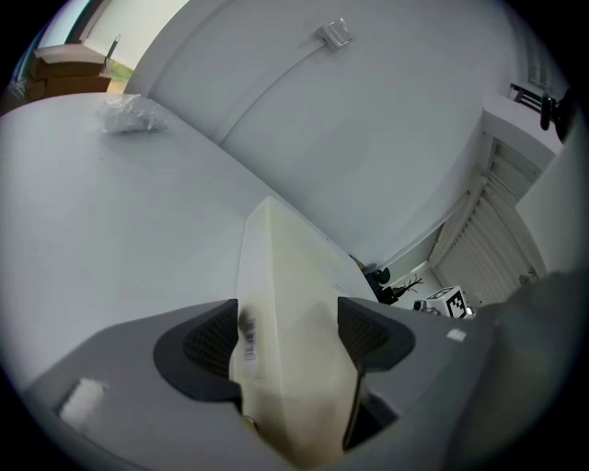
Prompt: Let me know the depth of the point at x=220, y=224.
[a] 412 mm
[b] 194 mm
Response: [b]

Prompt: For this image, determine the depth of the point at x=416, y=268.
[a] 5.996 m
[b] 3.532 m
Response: [b]

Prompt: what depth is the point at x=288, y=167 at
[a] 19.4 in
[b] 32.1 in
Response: [a]

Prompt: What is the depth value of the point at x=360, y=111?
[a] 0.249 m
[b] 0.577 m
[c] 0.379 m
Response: [c]

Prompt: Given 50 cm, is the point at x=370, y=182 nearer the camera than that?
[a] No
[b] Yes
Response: [a]

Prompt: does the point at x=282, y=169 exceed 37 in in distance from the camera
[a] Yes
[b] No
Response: [b]

